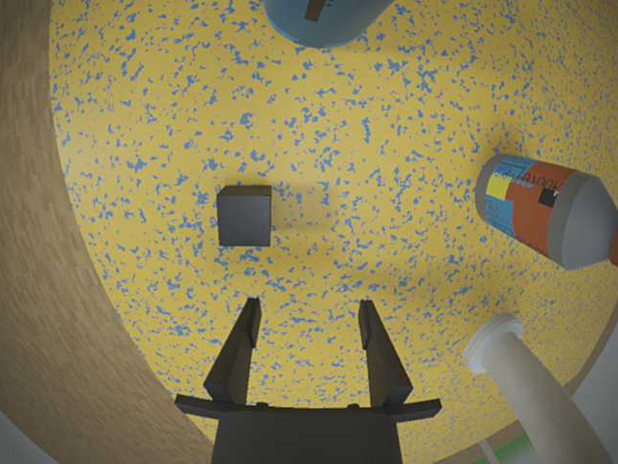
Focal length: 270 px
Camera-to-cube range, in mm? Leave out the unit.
152

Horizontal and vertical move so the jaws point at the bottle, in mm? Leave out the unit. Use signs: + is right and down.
(+151, -68)

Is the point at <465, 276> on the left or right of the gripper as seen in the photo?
right

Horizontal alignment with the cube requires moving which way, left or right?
left

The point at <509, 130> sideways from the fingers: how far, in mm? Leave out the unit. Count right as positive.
+176

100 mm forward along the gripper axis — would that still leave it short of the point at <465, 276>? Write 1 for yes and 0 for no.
0

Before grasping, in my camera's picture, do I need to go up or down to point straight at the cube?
up

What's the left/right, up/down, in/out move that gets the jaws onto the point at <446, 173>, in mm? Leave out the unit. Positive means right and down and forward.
(+107, -60, +78)

